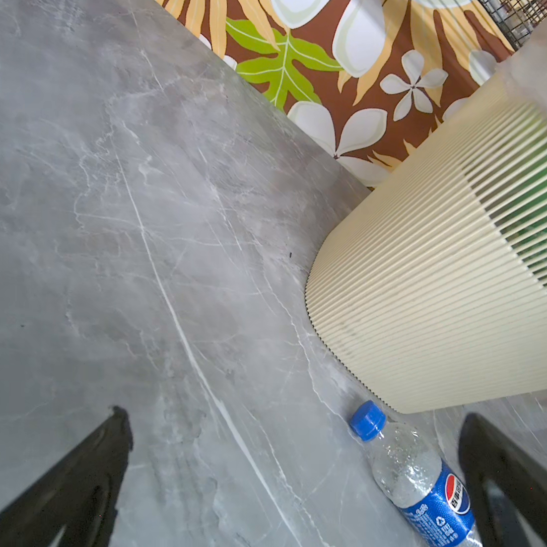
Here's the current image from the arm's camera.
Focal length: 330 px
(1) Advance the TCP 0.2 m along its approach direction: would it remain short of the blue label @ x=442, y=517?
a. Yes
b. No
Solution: b.
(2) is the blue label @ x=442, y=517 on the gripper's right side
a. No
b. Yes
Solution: b.
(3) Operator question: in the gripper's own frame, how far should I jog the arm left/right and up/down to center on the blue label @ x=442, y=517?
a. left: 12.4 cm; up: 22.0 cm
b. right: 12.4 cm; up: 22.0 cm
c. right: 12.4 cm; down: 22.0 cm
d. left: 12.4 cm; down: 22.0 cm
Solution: c.
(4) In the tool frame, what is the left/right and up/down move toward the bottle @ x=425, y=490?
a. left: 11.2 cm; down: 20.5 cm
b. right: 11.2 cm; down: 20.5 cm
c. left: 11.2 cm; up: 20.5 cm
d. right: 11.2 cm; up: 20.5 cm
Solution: b.
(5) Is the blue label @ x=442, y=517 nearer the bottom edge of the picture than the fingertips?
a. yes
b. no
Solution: a.
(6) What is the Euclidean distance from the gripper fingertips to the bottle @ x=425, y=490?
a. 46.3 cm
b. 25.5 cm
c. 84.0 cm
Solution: b.
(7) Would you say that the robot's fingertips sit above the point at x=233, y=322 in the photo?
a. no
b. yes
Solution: a.
